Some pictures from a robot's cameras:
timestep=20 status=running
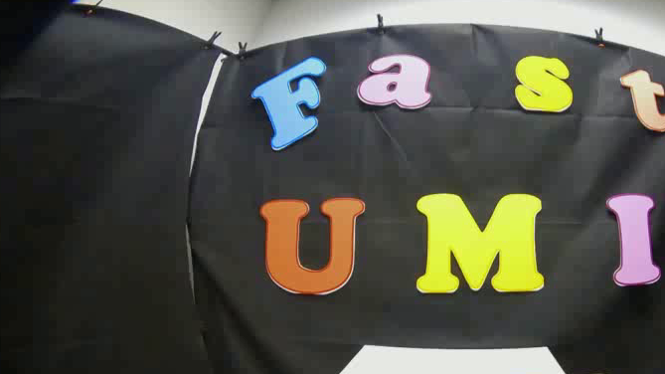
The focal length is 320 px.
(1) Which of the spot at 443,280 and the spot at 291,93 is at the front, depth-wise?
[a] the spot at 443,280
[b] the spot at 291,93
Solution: [a]
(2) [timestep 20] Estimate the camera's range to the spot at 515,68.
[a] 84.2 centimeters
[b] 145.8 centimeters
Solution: [a]
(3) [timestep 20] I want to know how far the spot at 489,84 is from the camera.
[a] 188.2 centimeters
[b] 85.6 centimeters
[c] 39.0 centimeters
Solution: [b]
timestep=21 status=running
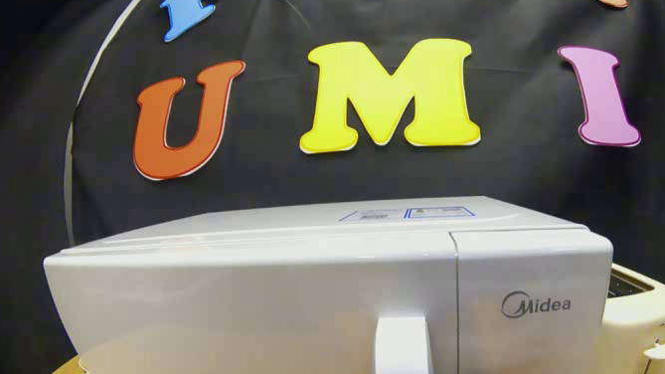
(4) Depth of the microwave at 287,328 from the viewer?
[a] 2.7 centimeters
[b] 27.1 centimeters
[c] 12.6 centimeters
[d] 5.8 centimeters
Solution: [c]
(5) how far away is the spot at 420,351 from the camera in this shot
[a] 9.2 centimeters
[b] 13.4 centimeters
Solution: [a]
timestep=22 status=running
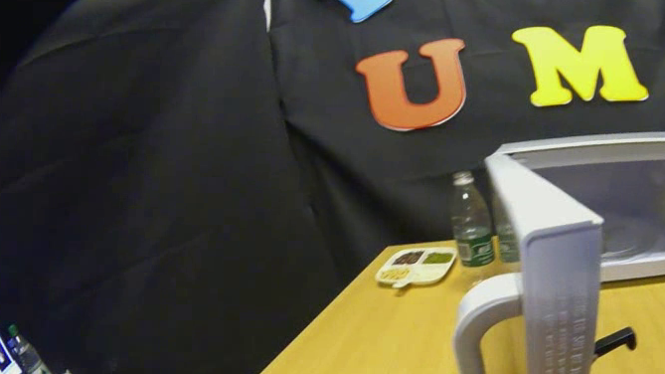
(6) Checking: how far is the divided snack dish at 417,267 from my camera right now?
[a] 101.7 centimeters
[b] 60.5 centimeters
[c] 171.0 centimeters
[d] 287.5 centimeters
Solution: [b]
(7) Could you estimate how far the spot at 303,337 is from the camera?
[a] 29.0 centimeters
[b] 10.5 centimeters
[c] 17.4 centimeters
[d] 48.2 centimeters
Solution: [d]
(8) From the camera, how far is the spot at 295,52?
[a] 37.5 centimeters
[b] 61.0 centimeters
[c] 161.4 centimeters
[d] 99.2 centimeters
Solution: [d]
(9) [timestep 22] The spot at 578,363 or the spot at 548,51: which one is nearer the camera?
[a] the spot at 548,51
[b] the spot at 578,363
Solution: [b]
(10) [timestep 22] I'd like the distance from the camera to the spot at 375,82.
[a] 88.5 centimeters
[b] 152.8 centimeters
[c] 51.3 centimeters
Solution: [a]
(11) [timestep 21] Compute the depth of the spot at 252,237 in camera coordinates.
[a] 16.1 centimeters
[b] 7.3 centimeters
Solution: [a]
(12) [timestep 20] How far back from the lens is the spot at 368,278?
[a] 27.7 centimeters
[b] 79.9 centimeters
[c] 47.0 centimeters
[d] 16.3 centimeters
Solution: [b]
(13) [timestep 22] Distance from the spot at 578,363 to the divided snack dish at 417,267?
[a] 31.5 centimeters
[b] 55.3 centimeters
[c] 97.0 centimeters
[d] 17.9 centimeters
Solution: [b]
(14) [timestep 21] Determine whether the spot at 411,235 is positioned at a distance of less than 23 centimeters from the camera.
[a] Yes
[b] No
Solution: [a]
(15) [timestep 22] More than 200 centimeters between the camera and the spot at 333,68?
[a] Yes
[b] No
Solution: [b]
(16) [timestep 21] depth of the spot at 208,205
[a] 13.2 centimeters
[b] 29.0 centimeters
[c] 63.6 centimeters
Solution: [c]
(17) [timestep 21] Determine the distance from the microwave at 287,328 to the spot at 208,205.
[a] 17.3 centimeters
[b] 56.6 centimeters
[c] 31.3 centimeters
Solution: [b]
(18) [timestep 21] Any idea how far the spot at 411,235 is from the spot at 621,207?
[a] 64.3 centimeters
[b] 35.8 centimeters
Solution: [a]
